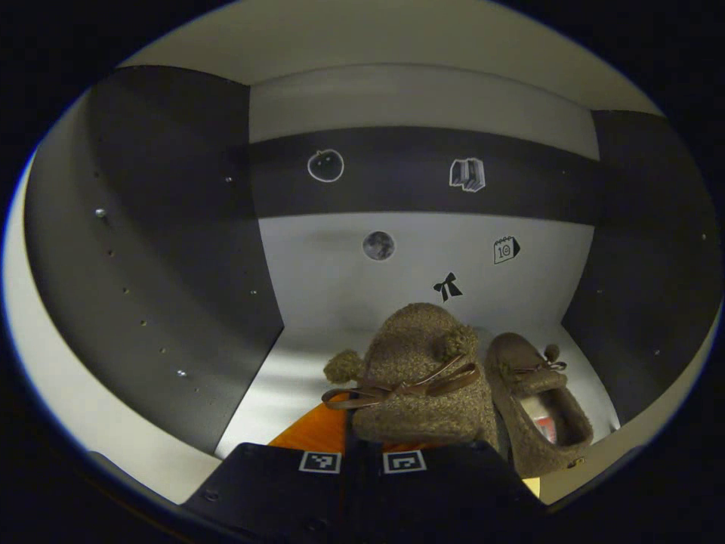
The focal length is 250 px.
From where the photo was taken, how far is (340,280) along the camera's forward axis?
0.321 m

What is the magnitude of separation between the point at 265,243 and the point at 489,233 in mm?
291

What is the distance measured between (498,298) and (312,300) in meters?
0.273

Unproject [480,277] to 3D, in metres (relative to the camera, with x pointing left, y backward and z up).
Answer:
(-0.158, -0.296, -0.008)

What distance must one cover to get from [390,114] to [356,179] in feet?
0.313

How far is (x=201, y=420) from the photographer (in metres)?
0.150

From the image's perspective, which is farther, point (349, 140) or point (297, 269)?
point (297, 269)

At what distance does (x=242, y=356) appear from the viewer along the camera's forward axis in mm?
250

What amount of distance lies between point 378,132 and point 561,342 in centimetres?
43.5

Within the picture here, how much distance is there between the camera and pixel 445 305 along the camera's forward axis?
0.325 metres

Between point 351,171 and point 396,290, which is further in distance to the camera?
point 396,290

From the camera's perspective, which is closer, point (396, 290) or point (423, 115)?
point (423, 115)

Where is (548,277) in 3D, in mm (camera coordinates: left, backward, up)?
(-278, -282, -9)

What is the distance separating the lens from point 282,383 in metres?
0.268

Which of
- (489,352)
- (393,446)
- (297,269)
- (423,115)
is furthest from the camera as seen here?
(297,269)

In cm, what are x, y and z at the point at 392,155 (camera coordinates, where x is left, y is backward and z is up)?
(-3.2, -23.3, 14.4)

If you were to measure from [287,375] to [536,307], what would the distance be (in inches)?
15.38

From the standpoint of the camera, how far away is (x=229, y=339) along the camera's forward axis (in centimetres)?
22.9

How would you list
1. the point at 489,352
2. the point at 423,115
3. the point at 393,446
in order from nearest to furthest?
the point at 393,446 → the point at 423,115 → the point at 489,352

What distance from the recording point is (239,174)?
238mm

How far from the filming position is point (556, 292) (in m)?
0.292

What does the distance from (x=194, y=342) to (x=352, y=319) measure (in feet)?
0.751

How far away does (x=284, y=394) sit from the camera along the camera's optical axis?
0.828 ft
